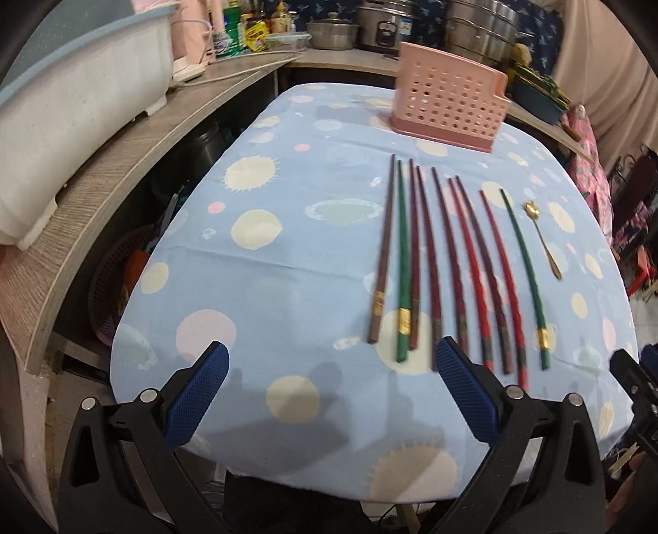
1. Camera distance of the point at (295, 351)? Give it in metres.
0.166 m
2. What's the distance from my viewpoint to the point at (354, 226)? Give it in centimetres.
22.9 cm
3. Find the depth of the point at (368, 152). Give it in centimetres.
30.0 cm
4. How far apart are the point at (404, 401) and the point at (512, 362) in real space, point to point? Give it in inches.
4.0 in
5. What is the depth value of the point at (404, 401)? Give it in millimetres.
148 mm
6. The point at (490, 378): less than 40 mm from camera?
no
